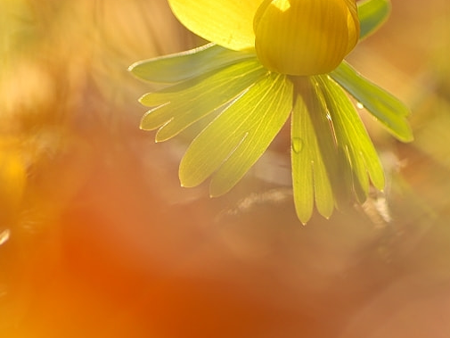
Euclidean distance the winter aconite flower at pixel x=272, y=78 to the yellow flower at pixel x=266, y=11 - 1.5 cm.
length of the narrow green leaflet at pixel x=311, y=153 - 2.0 cm.
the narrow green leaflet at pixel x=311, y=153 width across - 0.6 cm.
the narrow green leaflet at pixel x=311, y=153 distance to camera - 14.8 cm.
